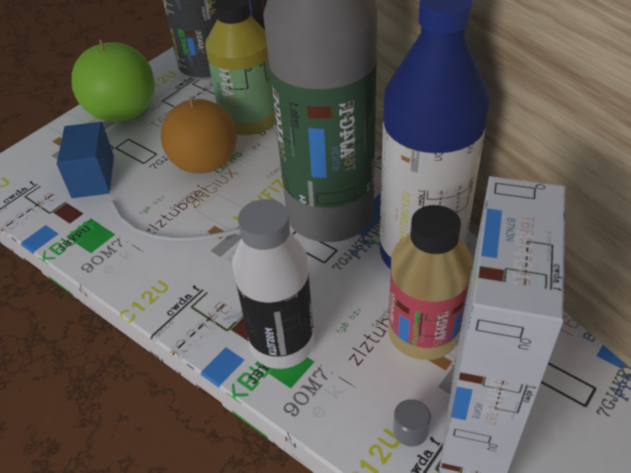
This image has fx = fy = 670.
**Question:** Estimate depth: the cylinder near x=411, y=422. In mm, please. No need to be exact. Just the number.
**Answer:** 416

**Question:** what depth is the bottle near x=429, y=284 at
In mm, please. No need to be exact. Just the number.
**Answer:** 414

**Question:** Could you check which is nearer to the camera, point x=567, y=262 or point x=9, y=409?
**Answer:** point x=567, y=262

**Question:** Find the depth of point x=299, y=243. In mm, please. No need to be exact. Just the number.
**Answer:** 420

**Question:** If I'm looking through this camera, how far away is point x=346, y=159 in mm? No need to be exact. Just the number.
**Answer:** 493

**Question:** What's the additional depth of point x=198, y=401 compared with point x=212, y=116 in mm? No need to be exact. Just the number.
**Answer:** 609

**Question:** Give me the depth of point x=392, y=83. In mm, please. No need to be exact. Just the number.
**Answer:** 428

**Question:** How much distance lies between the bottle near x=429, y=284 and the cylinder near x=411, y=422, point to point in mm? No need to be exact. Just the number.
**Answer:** 87

